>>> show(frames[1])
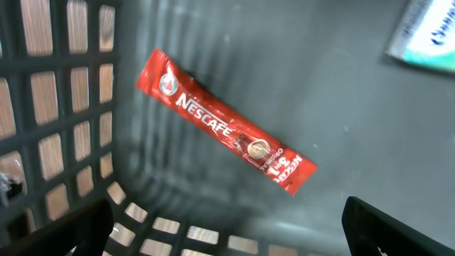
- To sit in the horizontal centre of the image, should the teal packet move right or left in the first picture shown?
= left
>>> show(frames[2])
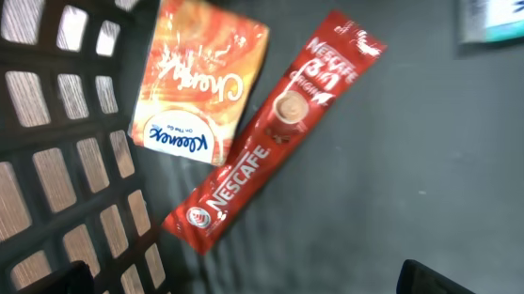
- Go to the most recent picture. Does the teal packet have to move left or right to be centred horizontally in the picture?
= left
